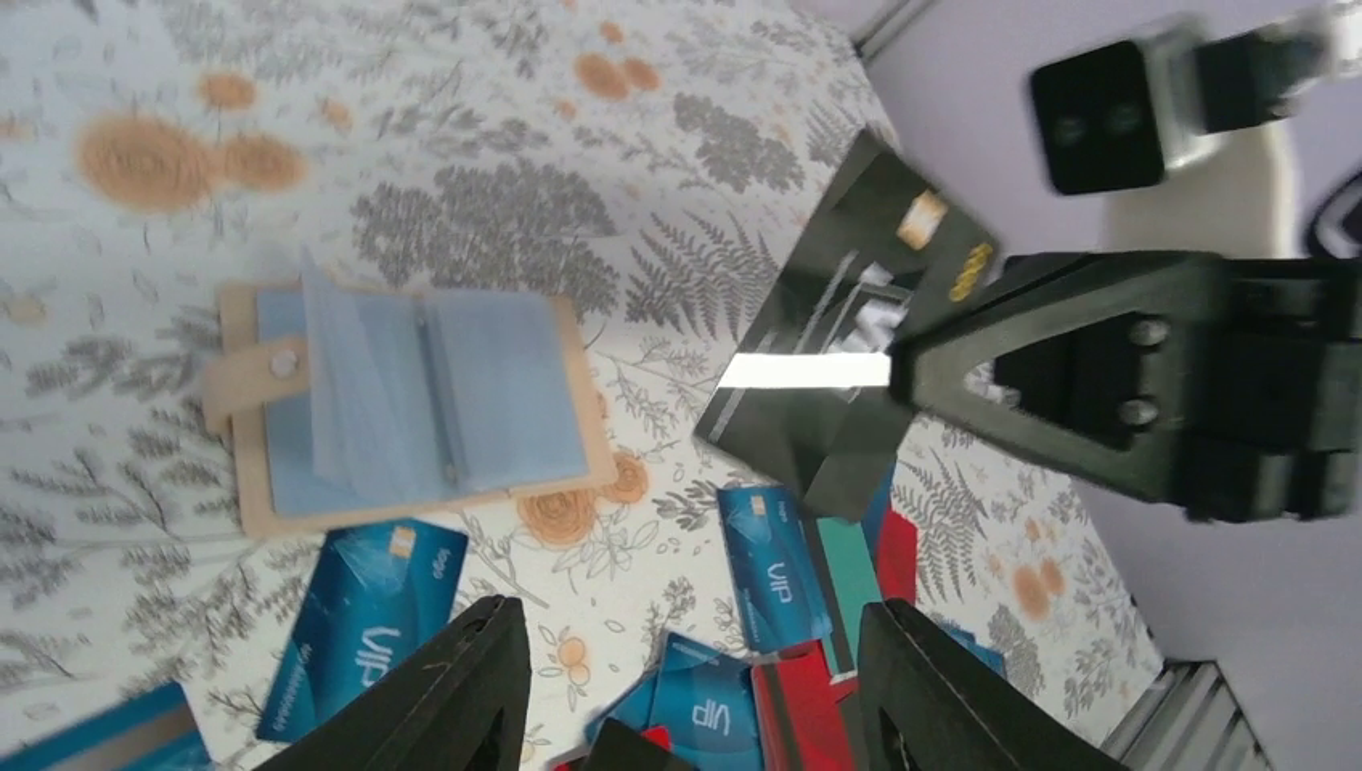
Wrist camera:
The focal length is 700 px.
> How long would the card holder at 403,402 be if I held it up to a ruler in inches? A rough figure will do.
It's 7 inches long.
> Of the black card at 895,252 and the card holder at 403,402, which has the smaller depth?
The black card, I think.
> Give me a length estimate for the blue card at 782,609. Report lengths in inches. A rough figure will do.
3 inches, roughly.
> What's the distance between the blue card at 782,609 and the black card at 895,252 in inches? A rough figure will do.
It's about 10 inches.
